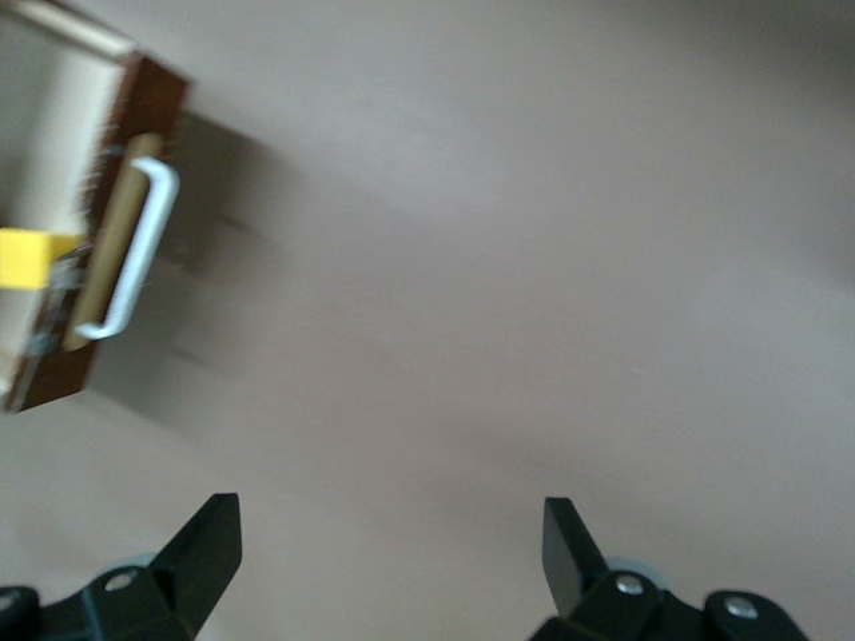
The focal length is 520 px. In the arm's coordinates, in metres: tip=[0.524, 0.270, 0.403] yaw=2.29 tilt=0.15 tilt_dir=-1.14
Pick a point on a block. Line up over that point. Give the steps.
Block: at (28, 250)
Where the gripper would land: (472, 350)
Error right in the image ~ -0.368 m
Error up in the image ~ 0.105 m
Image right, in the arm's axes = (cos(yaw), sin(yaw)) = (cos(2.29), sin(2.29)) = (-0.659, 0.752)
Image up, in the arm's axes = (-sin(yaw), cos(yaw)) = (-0.752, -0.659)
Move = error right * image right + error up * image up = -0.368 * (-0.659, 0.752) + 0.105 * (-0.752, -0.659) = (0.164, -0.346) m
Target = tip + move = (0.524, 0.270) + (0.164, -0.346) = (0.688, -0.076) m
Distance to move = sqrt(0.164**2 + (-0.346)**2) = 0.383 m
Lined up before moving (within 0.02 m)? 0.383 >= 0.02, so no
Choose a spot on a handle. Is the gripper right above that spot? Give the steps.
Handle: at (164, 180)
Where the gripper would land: (472, 350)
Error right in the image ~ -0.263 m
Error up in the image ~ 0.166 m
Image right, in the arm's axes = (cos(yaw), sin(yaw)) = (cos(2.29), sin(2.29)) = (-0.659, 0.752)
Image up, in the arm's axes = (-sin(yaw), cos(yaw)) = (-0.752, -0.659)
Move = error right * image right + error up * image up = -0.263 * (-0.659, 0.752) + 0.166 * (-0.752, -0.659) = (0.048, -0.307) m
Target = tip + move = (0.524, 0.270) + (0.048, -0.307) = (0.572, -0.037) m
Distance to move = sqrt(0.048**2 + (-0.307)**2) = 0.311 m
Lined up (within 0.02 m)? 0.311 >= 0.02, so no
